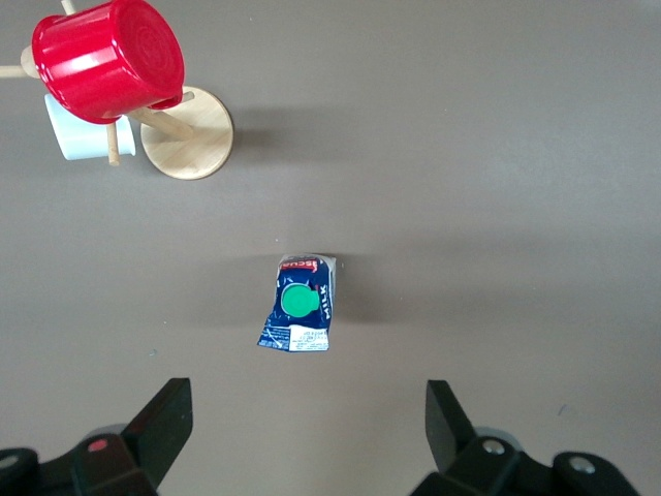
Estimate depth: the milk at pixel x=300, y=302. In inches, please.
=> around 15.2 inches
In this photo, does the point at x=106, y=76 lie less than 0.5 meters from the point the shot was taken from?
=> yes
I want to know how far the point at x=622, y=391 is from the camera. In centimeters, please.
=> around 60.6 centimeters
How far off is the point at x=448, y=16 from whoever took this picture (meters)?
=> around 0.537 meters
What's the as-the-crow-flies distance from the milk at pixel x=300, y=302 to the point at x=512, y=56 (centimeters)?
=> around 45.0 centimeters
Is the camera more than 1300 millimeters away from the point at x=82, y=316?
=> no
